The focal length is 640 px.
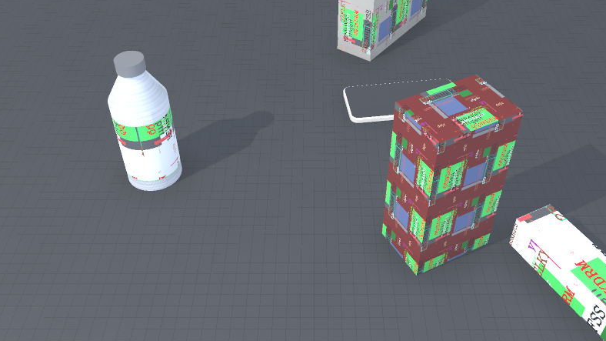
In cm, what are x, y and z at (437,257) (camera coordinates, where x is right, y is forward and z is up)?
(13.2, 62.7, -8.5)

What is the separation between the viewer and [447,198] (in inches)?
22.49

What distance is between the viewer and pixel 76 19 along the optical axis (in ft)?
3.323

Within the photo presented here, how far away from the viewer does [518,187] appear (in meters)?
0.720

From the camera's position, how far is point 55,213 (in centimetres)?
70.1

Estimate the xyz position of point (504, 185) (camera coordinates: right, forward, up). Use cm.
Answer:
(22.9, 72.3, -1.7)

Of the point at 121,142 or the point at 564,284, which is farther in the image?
the point at 121,142

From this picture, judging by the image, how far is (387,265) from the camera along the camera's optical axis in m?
0.641

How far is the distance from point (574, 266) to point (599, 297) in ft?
0.119

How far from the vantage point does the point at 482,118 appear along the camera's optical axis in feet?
1.755

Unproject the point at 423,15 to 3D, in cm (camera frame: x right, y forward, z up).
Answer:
(18.8, 99.4, 24.2)

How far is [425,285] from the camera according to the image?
0.622 metres

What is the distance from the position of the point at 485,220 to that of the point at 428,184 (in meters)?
0.112

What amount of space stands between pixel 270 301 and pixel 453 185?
0.670 ft

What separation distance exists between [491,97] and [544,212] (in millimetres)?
154

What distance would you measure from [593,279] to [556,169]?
194mm

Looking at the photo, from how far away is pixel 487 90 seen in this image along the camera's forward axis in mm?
564

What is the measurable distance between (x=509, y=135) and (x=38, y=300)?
0.466m

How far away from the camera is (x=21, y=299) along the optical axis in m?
0.617
